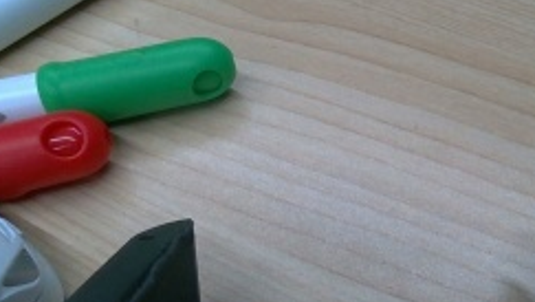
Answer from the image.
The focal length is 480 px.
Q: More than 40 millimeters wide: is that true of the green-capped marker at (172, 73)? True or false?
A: False
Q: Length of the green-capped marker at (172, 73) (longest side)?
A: 47 millimeters
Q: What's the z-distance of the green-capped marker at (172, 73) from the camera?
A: 121 millimeters
